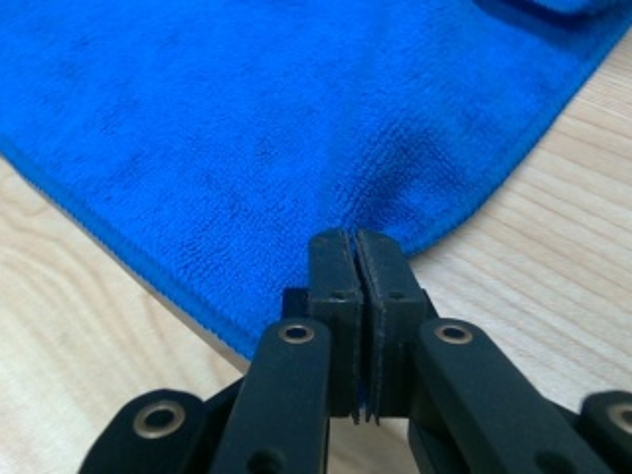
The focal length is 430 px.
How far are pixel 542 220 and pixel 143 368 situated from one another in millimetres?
119

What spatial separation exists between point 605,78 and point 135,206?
15.8cm

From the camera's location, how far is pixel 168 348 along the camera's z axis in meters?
0.119

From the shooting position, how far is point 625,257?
116 millimetres

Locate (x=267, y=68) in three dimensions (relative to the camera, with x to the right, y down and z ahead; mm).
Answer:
(-18, -63, 160)

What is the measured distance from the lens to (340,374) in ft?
0.249

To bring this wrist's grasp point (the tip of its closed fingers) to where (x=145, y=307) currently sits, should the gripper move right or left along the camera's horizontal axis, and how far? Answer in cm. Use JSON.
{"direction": "left", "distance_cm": 5.7}

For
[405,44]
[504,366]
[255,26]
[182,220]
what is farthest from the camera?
[255,26]

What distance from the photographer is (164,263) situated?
11.2cm

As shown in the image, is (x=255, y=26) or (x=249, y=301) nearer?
(x=249, y=301)

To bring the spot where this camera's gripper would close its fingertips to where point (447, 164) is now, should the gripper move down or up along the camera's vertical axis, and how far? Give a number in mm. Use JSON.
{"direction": "up", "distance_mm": 26}

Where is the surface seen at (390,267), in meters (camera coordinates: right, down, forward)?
(0.014, 0.006, 0.084)

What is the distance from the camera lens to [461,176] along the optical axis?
0.113 m

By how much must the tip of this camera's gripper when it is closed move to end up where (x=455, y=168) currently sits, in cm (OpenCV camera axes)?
(2.9, -2.4, 0.2)

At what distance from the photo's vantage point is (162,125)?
0.495ft

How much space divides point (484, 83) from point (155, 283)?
0.115 m

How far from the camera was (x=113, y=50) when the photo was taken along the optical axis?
17.5 cm

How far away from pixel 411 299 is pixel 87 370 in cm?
9.5

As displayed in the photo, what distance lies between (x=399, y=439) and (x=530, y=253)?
6.1cm

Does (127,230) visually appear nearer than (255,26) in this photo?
Yes

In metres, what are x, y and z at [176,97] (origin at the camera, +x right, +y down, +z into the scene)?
(-0.052, -0.052, 0.159)

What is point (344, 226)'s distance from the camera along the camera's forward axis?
0.361 feet

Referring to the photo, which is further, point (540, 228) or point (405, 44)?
point (405, 44)

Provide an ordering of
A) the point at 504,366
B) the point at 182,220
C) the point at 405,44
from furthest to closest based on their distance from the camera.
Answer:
1. the point at 405,44
2. the point at 182,220
3. the point at 504,366

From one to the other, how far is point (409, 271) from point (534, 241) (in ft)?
0.191

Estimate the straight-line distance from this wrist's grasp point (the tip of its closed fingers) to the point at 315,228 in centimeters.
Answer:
1.2

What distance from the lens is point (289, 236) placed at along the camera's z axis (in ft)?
0.372
